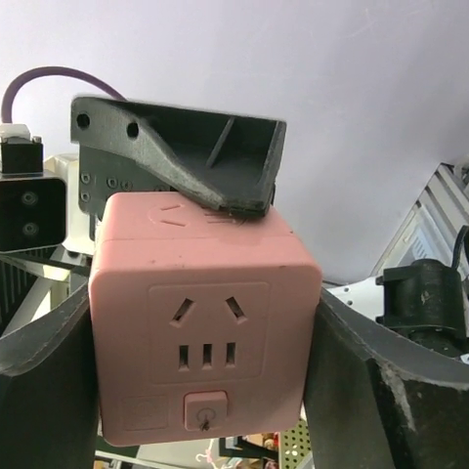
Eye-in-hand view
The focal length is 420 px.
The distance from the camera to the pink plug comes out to 10.4cm.
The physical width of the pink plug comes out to 5.7cm.
